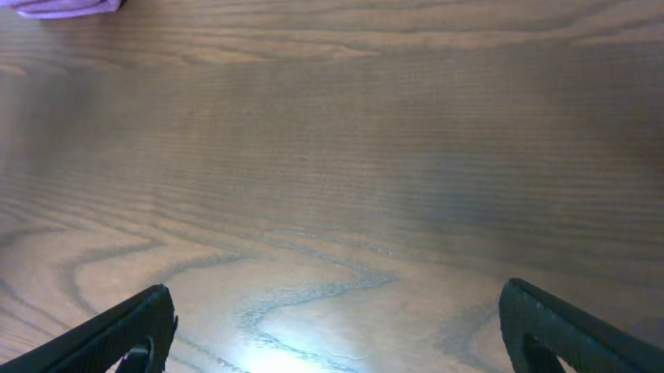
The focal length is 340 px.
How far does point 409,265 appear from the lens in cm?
22.2

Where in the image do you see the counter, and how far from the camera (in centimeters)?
[342,156], 26.0 centimeters

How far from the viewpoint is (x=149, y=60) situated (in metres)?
0.359

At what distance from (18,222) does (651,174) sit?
52.9 centimetres

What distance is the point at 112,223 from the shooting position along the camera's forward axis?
11.99 inches

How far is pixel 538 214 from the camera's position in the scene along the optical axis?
210 millimetres

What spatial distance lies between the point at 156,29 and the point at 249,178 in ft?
0.759

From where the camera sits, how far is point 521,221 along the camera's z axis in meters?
0.212

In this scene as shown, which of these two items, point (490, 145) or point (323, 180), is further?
point (323, 180)

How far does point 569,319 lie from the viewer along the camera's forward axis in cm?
6.8

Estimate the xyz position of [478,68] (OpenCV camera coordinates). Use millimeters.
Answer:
(112, -87, 251)

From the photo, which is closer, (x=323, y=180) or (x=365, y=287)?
(x=365, y=287)

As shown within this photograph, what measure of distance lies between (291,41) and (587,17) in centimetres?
23.3

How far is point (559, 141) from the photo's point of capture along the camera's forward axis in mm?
220

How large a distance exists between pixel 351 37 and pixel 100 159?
0.893 ft

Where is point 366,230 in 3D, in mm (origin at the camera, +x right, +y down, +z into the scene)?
(27, 32, 238)

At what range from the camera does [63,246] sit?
312 mm

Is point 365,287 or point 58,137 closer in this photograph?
point 365,287
